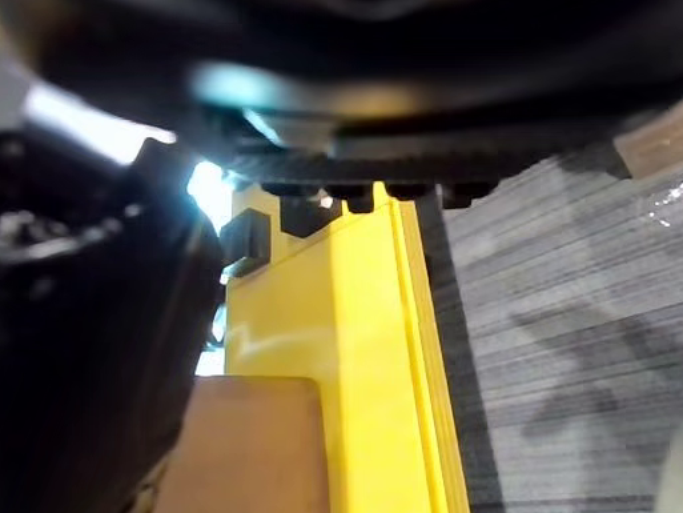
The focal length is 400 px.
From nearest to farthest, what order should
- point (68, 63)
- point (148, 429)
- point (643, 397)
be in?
1. point (68, 63)
2. point (148, 429)
3. point (643, 397)

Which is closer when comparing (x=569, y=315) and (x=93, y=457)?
(x=93, y=457)

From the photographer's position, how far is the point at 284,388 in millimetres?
601

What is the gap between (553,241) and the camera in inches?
26.84

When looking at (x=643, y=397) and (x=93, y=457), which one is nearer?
(x=93, y=457)

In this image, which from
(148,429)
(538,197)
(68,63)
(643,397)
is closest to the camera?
(68,63)

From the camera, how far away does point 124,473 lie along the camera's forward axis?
0.211ft

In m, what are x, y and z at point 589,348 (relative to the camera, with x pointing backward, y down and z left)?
(-0.608, 0.139, -0.373)

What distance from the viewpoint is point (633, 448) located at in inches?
21.43

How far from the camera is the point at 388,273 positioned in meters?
0.618

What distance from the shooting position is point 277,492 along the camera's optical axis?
53.5cm

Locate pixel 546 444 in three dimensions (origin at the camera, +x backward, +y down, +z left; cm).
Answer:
(-61.3, 28.8, -31.3)

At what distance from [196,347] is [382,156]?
5.1 cm

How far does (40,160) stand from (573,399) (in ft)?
2.336

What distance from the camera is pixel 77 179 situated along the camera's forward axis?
0.185 ft

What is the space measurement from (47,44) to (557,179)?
78.1cm

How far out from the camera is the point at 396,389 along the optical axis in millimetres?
567

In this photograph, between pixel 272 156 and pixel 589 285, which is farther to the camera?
pixel 589 285

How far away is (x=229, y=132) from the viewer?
6.2 centimetres

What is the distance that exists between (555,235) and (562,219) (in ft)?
0.095

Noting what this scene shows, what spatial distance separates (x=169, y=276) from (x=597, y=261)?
2.322 feet

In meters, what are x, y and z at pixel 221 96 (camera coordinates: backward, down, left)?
(-0.053, -0.021, 0.016)

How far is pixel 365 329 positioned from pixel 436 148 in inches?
22.58
